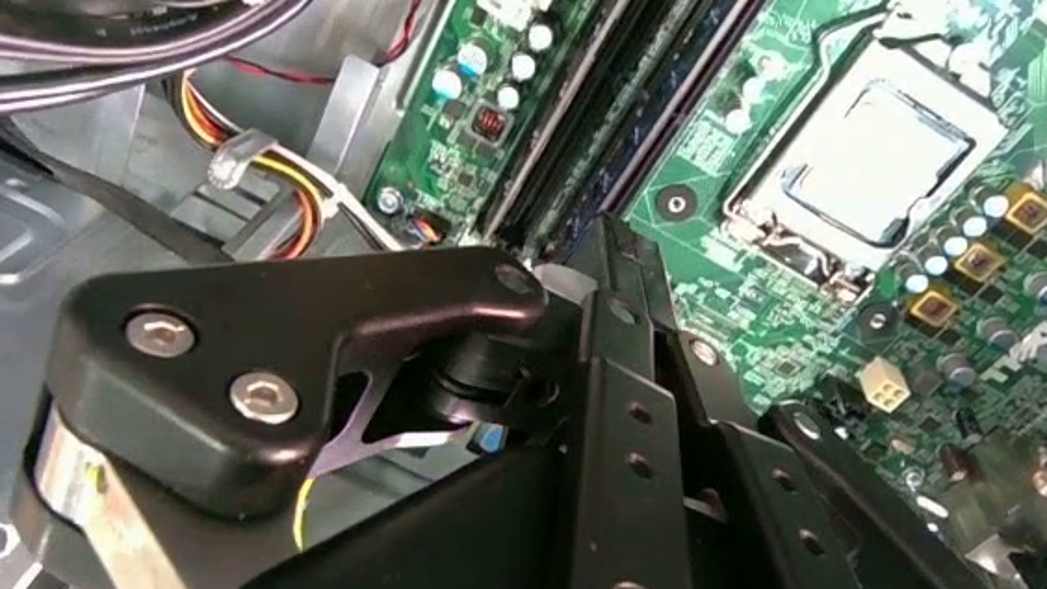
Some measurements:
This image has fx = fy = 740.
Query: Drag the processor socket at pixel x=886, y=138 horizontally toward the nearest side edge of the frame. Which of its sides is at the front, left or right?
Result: right
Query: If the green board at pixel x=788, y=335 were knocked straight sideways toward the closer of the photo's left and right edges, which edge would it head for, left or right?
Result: right
